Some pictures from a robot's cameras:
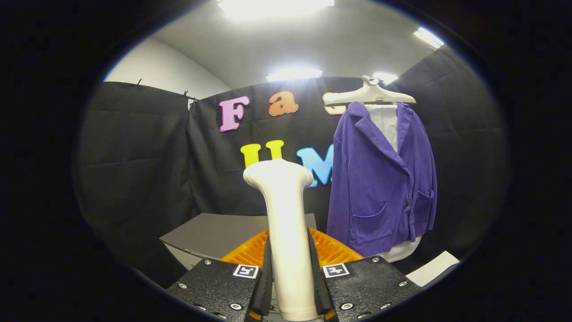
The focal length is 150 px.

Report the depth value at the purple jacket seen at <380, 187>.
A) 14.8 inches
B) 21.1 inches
A)
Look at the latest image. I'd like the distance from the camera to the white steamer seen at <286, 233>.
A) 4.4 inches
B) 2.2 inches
A)
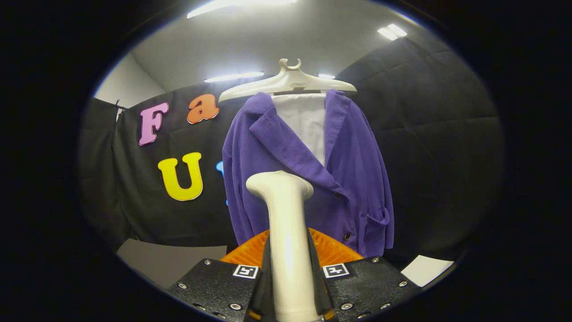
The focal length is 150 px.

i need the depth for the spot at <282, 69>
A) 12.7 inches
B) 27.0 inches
A)
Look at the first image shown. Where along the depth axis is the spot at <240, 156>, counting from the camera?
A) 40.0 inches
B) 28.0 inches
A)
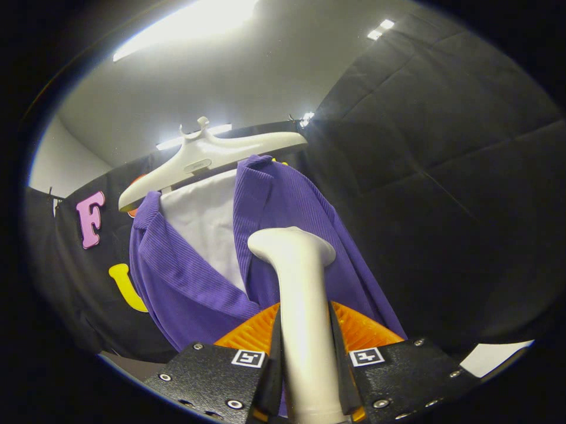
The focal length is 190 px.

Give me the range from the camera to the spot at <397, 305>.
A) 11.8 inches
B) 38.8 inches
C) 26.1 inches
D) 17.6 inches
C)
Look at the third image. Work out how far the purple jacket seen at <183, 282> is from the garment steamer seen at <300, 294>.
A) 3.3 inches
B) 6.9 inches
B)
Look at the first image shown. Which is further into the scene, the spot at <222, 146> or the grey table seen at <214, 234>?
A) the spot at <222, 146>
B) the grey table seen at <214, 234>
A)
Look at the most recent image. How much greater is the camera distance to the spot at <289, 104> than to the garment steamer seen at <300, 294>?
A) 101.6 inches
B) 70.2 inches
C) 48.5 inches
A)
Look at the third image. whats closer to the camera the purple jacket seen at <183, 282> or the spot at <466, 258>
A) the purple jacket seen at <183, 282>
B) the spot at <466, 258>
A)
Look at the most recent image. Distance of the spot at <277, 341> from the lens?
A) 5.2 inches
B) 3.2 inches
B)
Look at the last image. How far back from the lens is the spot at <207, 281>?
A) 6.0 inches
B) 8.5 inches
B)
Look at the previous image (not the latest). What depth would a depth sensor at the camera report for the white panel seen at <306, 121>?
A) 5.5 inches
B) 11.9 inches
B)
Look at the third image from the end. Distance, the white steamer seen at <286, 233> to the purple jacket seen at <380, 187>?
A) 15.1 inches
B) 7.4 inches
A)
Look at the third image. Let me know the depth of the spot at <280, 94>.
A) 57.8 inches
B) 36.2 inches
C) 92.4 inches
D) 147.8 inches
C)
